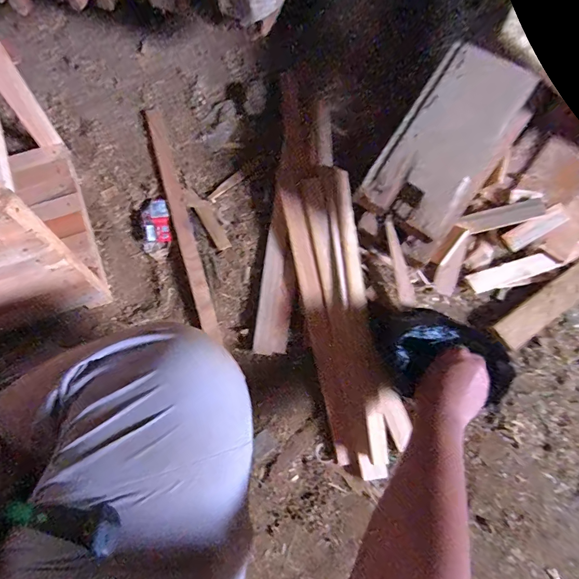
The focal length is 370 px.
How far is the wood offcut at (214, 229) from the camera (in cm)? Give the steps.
Edge pixels: (199, 202), (226, 249)
Real span ≈ 10.0 cm
Span in the image = √((226 - 199)² + (249 - 202)²) = 54 px
Depth = focal length × real span / span in the image = 370 × 10.0 / 54 = 68.5 cm
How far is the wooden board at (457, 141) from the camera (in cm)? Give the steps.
Edge pixels: (495, 54), (398, 217)
Real span ≈ 28.0 cm
Span in the image = √((495 - 398)² + (217 - 54)²) = 190 px
Depth = focal length × real span / span in the image = 370 × 28.0 / 190 = 54.5 cm
